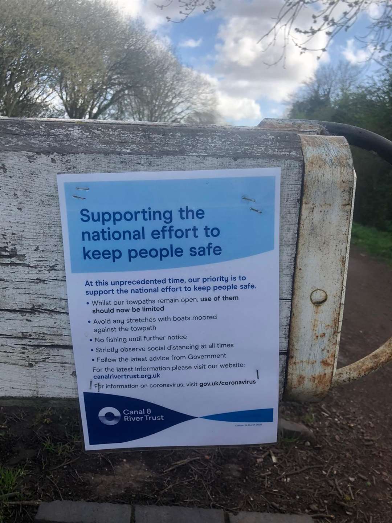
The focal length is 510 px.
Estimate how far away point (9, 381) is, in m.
0.615
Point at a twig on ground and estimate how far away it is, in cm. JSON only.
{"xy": [298, 470], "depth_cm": 103.8}
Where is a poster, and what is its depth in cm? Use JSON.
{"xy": [174, 306], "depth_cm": 57.8}
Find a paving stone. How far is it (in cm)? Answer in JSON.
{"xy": [295, 431], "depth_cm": 116.1}
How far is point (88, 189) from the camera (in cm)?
55.8
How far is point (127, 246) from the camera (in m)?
0.564
